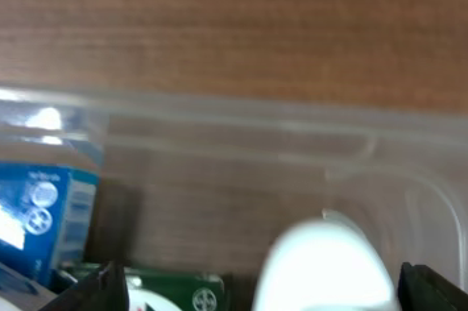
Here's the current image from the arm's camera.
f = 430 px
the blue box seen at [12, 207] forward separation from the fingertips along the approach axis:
5.4 cm
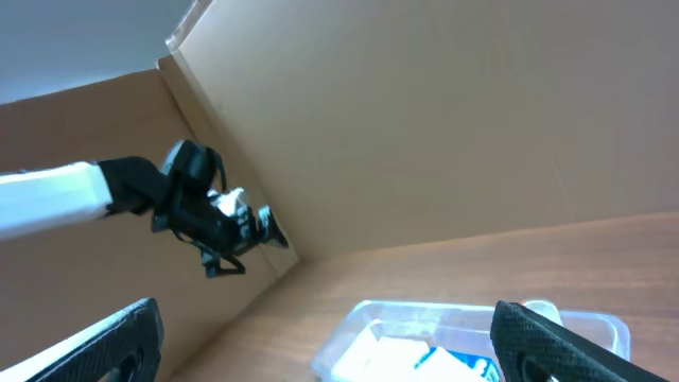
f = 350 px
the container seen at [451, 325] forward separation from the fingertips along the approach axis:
23.7 cm
